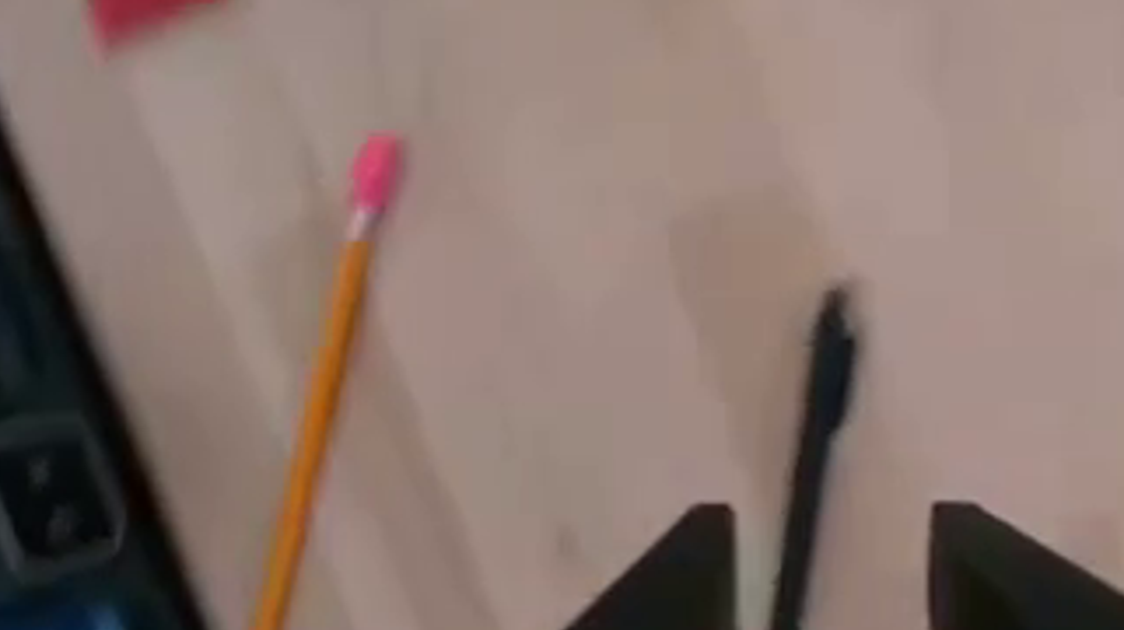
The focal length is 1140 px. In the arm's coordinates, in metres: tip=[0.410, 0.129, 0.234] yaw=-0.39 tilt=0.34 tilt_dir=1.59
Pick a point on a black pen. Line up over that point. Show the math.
Black pen: pixel (838, 327)
Where the gripper would land: (871, 383)
Error right in the picture ≈ -0.009 m
Error up in the picture ≈ 0.018 m
Picture right, in the arm's axes = (cos(yaw), sin(yaw)) = (cos(-0.39), sin(-0.39)) = (0.925, -0.380)
Picture up, in the arm's axes = (-sin(yaw), cos(yaw)) = (0.380, 0.925)
Move = error right * picture right + error up * picture up = -0.009 * (0.925, -0.380) + 0.018 * (0.380, 0.925) = (-0.001, 0.020) m
New position = tip + move = (0.410, 0.129) + (-0.001, 0.020) = (0.409, 0.149) m
Distance to move = sqrt((-0.001)^2 + 0.020^2) = 0.02002 m
Lined up before moving (within 0.02 m)? 0.02002 >= 0.02, so no
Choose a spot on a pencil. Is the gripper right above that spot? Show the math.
Pencil: pixel (379, 155)
Where the gripper would land: (871, 383)
Error right in the picture ≈ -0.152 m
Error up in the picture ≈ 0.069 m
Picture right, in the arm's axes = (cos(yaw), sin(yaw)) = (cos(-0.39), sin(-0.39)) = (0.925, -0.380)
Picture up, in the arm's axes = (-sin(yaw), cos(yaw)) = (0.380, 0.925)
Move = error right * picture right + error up * picture up = -0.152 * (0.925, -0.380) + 0.069 * (0.380, 0.925) = (-0.114, 0.122) m
New position = tip + move = (0.410, 0.129) + (-0.114, 0.122) = (0.296, 0.251) m
Distance to move = sqrt((-0.114)^2 + 0.122^2) = 0.167 m
Lined up (within 0.02 m)? 0.167 >= 0.02, so no
